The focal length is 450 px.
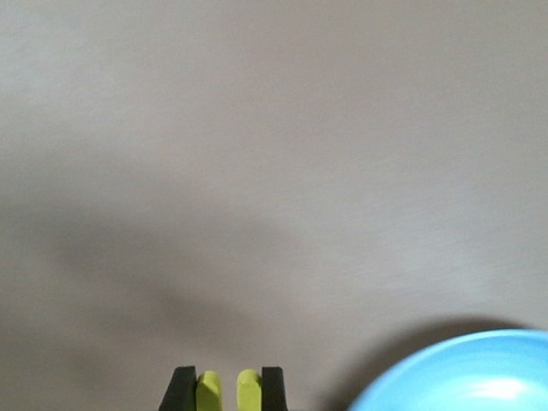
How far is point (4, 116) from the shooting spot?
259 millimetres

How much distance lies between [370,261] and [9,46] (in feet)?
0.807

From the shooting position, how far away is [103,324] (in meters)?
0.251

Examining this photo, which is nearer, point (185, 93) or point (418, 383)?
point (418, 383)

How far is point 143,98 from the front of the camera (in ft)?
0.850

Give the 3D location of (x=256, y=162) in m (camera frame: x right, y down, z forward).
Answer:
(-0.010, -0.024, 0.257)

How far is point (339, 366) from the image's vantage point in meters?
0.249

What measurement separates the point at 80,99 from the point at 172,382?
185 millimetres

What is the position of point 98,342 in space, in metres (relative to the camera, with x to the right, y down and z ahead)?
(-0.102, 0.079, 0.250)

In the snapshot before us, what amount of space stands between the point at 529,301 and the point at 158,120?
0.769ft

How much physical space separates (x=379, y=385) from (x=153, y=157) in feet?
0.572

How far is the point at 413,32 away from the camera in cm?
26.2

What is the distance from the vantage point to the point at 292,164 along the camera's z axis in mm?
257

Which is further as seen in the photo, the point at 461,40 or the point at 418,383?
the point at 461,40

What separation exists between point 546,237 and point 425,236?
0.223ft

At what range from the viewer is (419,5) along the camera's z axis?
0.861 feet

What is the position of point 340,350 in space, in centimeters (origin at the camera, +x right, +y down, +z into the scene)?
(3.7, 8.2, 24.9)

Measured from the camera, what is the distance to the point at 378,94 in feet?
0.851

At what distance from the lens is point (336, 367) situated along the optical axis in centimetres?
24.9

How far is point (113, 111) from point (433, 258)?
0.664 feet
